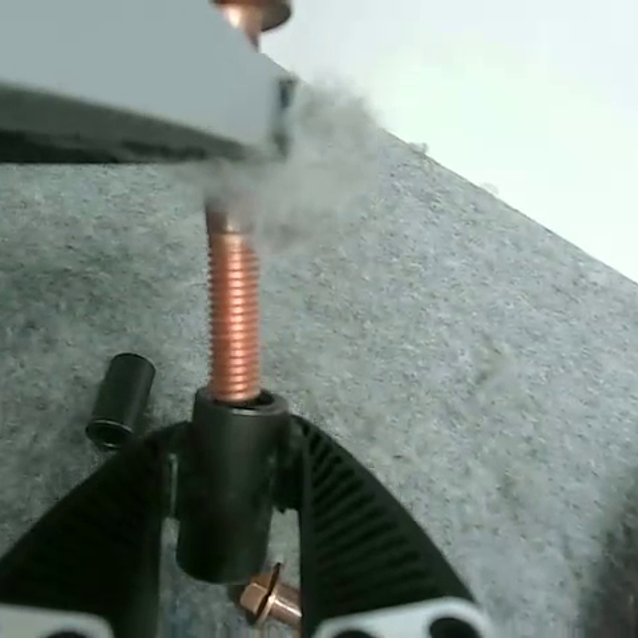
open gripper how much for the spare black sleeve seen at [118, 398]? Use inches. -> 0.7 in.
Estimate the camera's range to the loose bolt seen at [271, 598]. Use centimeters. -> 17.6 cm.
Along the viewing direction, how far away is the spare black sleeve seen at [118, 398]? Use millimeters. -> 211 mm.
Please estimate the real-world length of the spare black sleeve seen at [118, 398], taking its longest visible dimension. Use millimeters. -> 37 mm.
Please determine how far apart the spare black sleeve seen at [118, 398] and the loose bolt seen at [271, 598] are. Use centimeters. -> 8.4 cm.
